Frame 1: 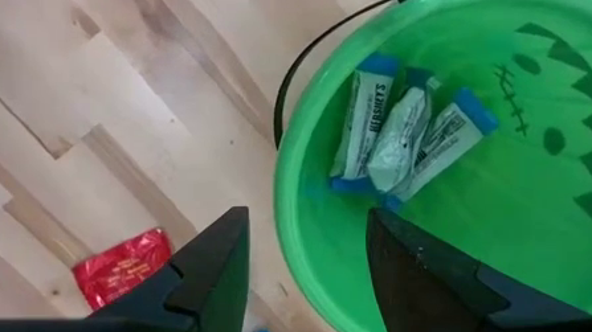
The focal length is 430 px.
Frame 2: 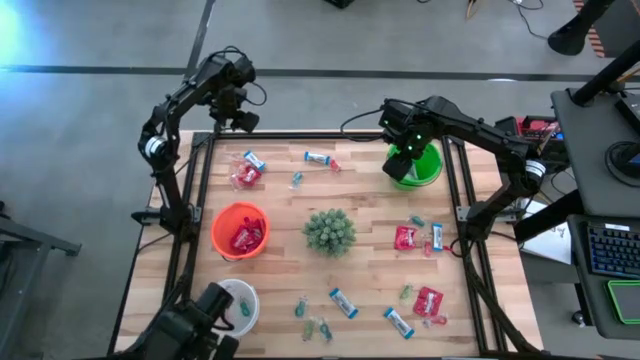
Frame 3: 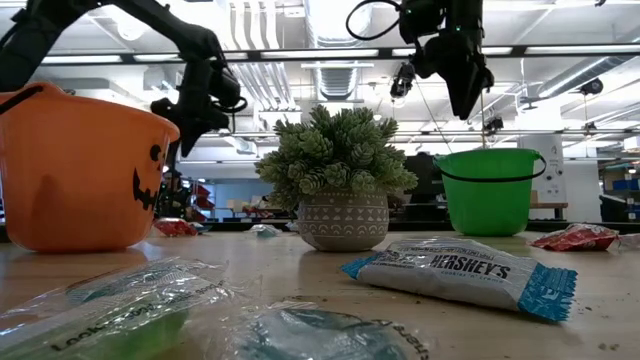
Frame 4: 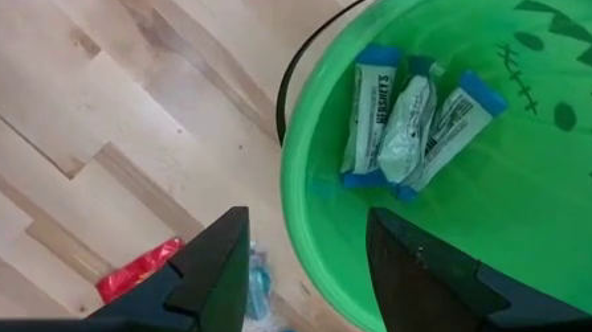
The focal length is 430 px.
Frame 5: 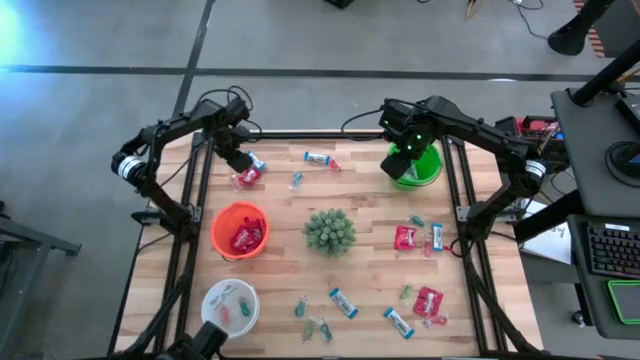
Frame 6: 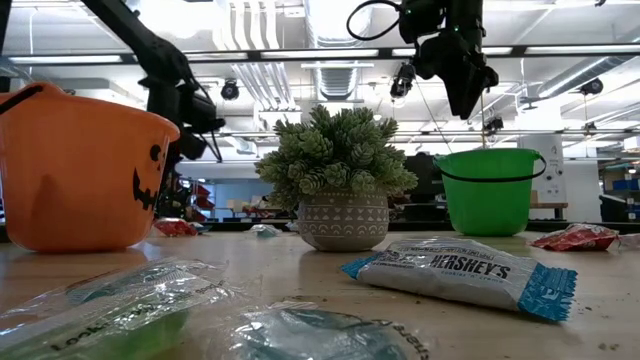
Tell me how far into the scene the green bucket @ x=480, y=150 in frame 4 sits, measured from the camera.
28.7 cm

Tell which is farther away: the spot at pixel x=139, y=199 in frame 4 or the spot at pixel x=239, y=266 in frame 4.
the spot at pixel x=139, y=199 in frame 4

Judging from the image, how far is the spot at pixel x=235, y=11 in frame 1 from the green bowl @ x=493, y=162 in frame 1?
19.0 cm

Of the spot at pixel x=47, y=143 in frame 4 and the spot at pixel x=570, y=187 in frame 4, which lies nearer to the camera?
the spot at pixel x=570, y=187 in frame 4

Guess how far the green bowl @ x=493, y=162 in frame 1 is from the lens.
27.8 cm

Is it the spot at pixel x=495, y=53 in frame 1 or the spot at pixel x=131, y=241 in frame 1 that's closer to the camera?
the spot at pixel x=495, y=53 in frame 1

